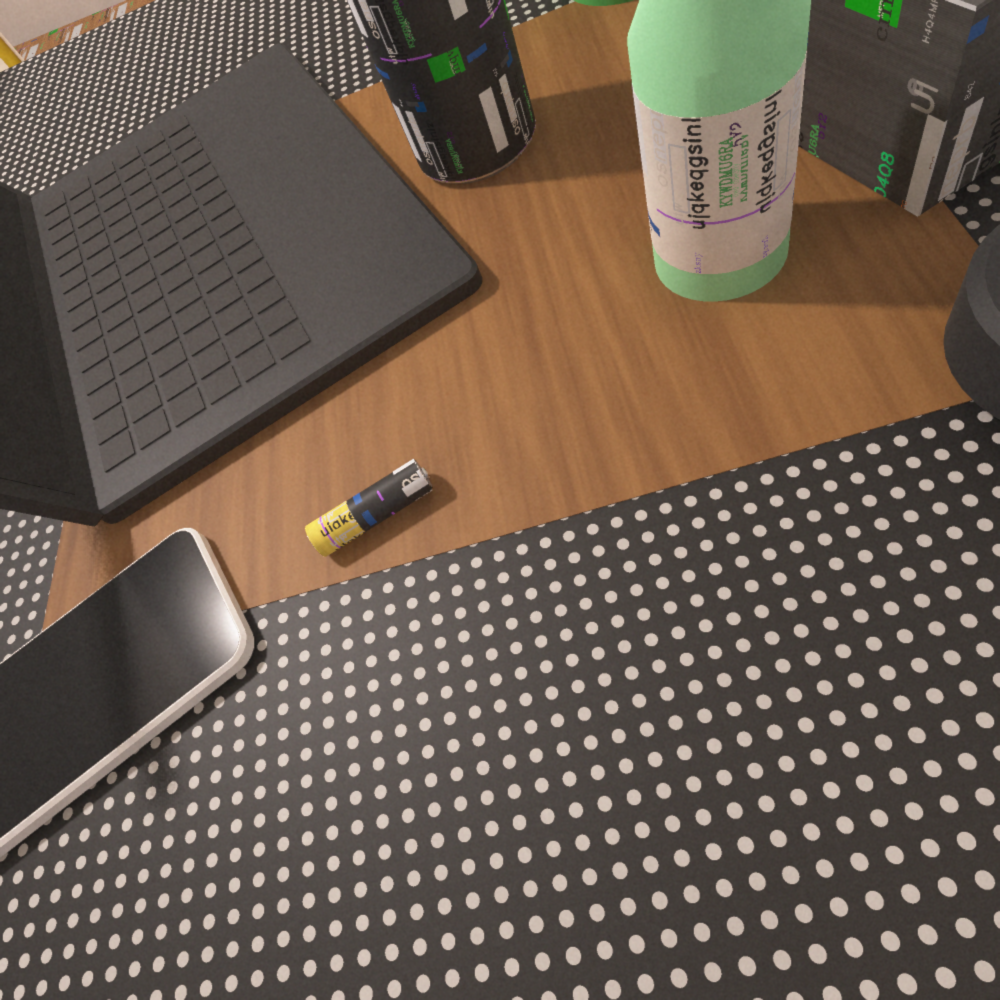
Operator: In terms of distance from the camera, by what margin does the laptop at (202, 290) exceed the battery at (369, 508), in centimeters? Answer in JSON.
Robot: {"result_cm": 9.9}
Operator: What's the distance to pixel (526, 47) from the camera position, in centimeters? Answer in JSON.
Robot: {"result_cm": 40.3}
Operator: Camera distance of pixel (935, 69), in centimeters? Answer in JSON.
Robot: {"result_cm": 22.6}
Operator: Estimate the camera's range to pixel (414, 131). [centimeters] Answer in JSON.
Robot: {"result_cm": 33.7}
Operator: distance from the battery at (369, 508) to pixel (526, 47), in centimeters? Answer in JSON.
Robot: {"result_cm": 30.9}
Operator: Pixel (478, 75) is less than 10cm from camera, true? Answer in JSON.
Robot: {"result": false}
Operator: Say the depth of pixel (832, 102). [centimeters] Answer in JSON.
Robot: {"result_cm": 27.2}
